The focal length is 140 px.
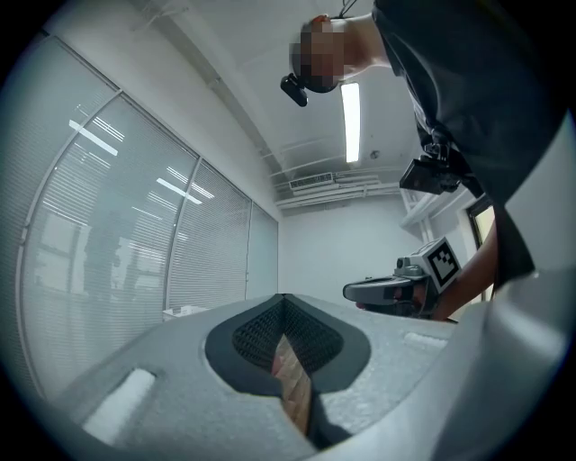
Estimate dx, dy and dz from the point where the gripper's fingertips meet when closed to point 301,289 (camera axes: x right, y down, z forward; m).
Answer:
(0.313, 1.220, 2.625)

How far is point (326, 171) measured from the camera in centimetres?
314.9

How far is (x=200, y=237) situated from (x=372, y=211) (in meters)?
3.272

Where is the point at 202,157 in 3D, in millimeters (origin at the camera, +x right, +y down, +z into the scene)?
(-1011, -867, 1358)

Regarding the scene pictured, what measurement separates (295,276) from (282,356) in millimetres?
1638

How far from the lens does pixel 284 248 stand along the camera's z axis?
10.337ft

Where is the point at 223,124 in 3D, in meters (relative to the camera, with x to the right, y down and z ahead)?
(-1.004, -1.672, 1.733)

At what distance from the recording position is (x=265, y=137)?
2237mm

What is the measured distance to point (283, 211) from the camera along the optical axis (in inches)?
139.17

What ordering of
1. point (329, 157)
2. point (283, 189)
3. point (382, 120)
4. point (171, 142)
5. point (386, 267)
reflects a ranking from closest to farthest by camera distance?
point (171, 142), point (382, 120), point (386, 267), point (329, 157), point (283, 189)

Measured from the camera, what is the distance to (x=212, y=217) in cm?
148.3

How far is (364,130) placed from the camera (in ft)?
6.439

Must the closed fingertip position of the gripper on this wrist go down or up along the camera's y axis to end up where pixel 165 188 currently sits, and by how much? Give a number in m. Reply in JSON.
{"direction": "up", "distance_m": 0.422}

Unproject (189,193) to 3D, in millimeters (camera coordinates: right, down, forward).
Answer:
(-1005, -377, 1207)

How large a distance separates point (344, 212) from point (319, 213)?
23.41 inches

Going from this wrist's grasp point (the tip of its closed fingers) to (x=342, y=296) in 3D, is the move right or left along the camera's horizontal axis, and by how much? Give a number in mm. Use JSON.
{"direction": "right", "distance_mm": 1112}

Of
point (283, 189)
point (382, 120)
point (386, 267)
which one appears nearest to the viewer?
point (382, 120)

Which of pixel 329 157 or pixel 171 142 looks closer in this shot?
pixel 171 142

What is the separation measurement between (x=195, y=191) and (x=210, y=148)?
0.690 m

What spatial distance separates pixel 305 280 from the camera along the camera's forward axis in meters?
2.779

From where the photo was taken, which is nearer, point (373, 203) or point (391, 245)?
point (391, 245)

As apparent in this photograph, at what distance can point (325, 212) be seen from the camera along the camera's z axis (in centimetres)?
316.7

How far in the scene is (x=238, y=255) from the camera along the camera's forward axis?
5.915ft

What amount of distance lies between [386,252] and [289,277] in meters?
2.142

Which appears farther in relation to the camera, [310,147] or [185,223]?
[310,147]

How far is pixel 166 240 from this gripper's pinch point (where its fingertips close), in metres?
1.327

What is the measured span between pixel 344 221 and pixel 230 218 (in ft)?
7.780
